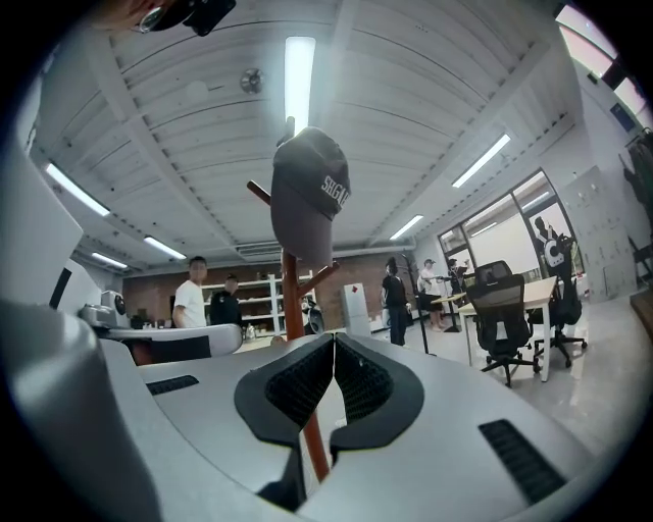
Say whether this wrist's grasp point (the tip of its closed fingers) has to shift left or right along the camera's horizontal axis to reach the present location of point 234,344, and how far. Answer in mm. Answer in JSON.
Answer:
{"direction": "left", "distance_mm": 77}

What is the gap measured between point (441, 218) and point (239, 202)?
15.643 ft

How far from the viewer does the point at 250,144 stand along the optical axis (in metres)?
1.35

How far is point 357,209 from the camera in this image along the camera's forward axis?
2989 millimetres

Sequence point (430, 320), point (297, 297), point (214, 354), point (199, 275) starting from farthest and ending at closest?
1. point (430, 320)
2. point (199, 275)
3. point (297, 297)
4. point (214, 354)

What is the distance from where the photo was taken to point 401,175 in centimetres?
218.6

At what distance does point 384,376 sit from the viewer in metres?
0.06

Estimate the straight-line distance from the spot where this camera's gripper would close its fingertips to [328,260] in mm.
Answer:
123

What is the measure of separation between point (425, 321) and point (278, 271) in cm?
413.4

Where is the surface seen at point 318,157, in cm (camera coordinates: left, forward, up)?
(2.0, 18.7, 14.2)

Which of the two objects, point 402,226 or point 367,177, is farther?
point 402,226

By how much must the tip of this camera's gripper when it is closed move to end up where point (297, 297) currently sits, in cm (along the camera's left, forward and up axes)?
(5.3, 14.5, -0.8)

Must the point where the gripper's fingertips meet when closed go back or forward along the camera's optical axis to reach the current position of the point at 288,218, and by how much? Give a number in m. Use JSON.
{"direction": "forward", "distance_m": 0.074}

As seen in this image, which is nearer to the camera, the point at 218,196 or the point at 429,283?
the point at 218,196

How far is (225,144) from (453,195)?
4067mm

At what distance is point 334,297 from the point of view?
13.916ft

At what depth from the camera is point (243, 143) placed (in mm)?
1315

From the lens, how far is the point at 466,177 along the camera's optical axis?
170.8cm

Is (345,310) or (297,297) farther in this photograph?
(345,310)

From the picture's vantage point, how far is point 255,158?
1.55 metres

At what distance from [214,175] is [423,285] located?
4.20 m

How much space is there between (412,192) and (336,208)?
3036 mm

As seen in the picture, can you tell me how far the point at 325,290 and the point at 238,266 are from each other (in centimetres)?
255.0

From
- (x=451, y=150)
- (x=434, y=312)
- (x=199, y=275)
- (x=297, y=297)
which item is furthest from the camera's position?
(x=434, y=312)

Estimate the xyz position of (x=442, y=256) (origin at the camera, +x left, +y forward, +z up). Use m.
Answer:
(-3.076, 3.808, 0.136)

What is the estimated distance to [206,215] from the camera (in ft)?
7.06

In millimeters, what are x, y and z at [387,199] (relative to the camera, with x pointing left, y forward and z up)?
(-1051, 2782, 1206)
